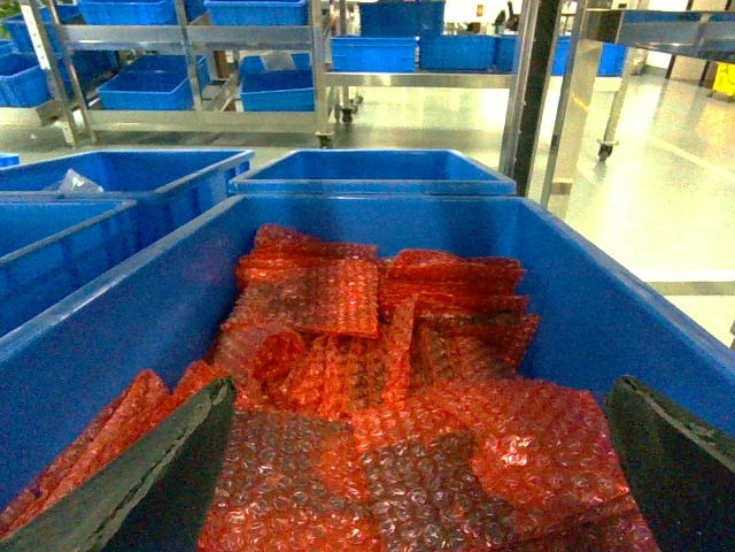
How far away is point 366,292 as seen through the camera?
17.45 inches

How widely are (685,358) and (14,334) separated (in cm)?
34.0

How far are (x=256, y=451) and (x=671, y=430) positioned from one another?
217 mm

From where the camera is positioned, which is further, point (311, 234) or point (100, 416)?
point (311, 234)

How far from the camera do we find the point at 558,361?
0.401m

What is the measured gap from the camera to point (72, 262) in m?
0.427

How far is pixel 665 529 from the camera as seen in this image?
0.084 meters

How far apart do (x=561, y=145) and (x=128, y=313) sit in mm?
732

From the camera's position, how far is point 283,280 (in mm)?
476

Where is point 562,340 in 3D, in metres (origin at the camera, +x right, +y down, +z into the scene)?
(0.162, 0.048, 0.397)

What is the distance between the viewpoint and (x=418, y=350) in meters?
0.424

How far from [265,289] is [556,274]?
0.280 m

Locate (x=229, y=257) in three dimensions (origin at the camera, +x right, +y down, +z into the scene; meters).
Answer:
(-0.156, -0.031, 0.487)

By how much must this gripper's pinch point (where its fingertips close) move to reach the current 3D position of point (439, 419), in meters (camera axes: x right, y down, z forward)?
(0.030, 0.059, 0.179)

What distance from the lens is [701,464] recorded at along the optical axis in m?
0.075

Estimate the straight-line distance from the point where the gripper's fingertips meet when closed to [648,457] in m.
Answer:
0.046

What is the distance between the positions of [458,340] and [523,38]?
1.813 feet

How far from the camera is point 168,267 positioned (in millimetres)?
361

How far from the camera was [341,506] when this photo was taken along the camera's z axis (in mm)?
228

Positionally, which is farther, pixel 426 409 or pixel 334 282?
pixel 334 282

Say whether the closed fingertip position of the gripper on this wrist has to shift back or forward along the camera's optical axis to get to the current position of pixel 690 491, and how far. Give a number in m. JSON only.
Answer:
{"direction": "back", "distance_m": 0.024}

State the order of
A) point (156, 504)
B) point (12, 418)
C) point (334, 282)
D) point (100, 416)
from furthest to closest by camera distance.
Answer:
point (334, 282), point (100, 416), point (12, 418), point (156, 504)

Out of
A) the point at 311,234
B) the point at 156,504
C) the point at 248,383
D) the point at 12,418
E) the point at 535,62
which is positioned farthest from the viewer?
the point at 535,62

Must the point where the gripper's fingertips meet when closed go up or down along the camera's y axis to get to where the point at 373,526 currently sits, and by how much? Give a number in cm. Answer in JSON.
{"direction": "down", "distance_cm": 9.3}

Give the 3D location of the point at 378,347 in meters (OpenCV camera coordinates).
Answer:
(0.002, 0.053, 0.389)

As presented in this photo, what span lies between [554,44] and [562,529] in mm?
735
